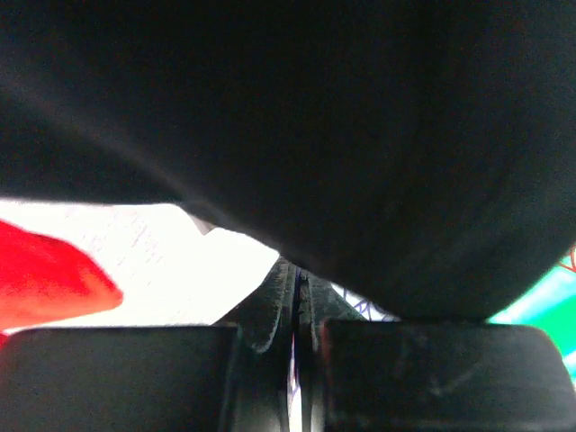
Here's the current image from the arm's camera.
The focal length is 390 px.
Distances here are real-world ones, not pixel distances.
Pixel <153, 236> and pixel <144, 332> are 29 centimeters apart.
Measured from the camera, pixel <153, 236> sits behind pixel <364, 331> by 27 centimeters.
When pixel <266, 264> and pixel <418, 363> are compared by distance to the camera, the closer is pixel <418, 363>.
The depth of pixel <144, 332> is 4 centimeters.
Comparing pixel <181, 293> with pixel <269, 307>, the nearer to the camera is pixel <269, 307>.
